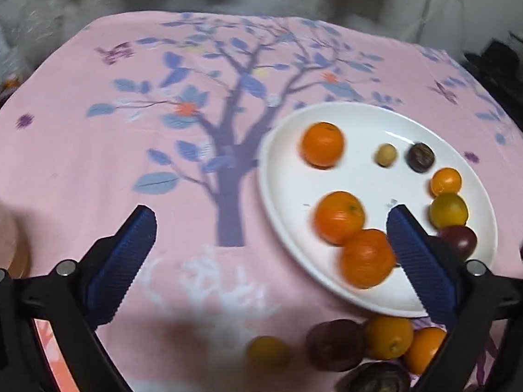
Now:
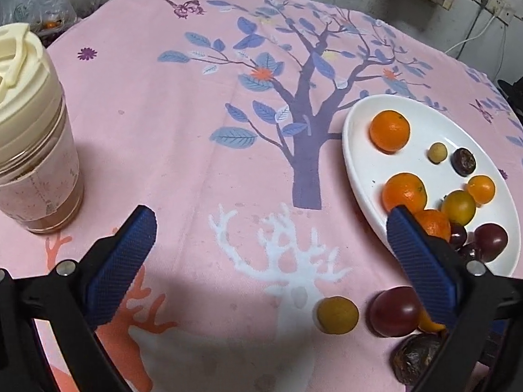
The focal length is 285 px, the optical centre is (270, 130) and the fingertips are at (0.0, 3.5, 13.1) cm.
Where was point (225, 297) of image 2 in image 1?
[155, 342]
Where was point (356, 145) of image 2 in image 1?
[280, 169]
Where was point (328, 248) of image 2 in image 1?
[256, 285]
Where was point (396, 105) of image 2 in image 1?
[328, 115]
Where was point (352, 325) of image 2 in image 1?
[287, 363]
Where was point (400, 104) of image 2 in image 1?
[335, 111]
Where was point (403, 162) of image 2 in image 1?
[341, 175]
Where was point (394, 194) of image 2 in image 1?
[323, 218]
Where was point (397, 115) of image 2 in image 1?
[327, 126]
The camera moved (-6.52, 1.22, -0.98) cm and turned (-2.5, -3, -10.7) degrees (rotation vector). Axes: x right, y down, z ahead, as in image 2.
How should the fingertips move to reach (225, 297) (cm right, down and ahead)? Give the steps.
Same point in image 1: (155, 342)
Lens distortion: too large to triangulate
Depth by eye ~ 15.7 cm
Right of the camera ~ -2.9 cm
Down from the camera ~ 10.7 cm
From the fingertips = (right, down, depth) - fingertips = (-2.9, 10.7, 15.7) - (0.0, 3.5, 13.1) = (-2.9, 7.2, 2.6) cm
Between the fingers? no
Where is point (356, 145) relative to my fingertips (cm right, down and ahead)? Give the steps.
Same point in image 1: (280, 169)
Lens distortion: small
With the camera's turn undone = (280, 169) rotated by (2.5, 3, 10.7) degrees = (289, 159)
Parallax in x = 289 - 356 = -67 px
Pixels from centre = 289 - 270 = 19 px
Depth = (focal length * move right - pixels from centre * move ahead) / parallax = (285 * (-6.52) - 19 * (-0.98)) / (-67) = (-1858.2 - (-18.62)) / (-67) = -1839.58 / (-67) = 27.5 cm
Right of the camera ~ 8.5 cm
Down from the camera ~ 1.5 cm
From the fingertips = (right, down, depth) - fingertips = (8.5, 1.5, 27.5) - (0.0, 3.5, 13.1) = (8.5, -2.0, 14.4) cm
Between the fingers? no
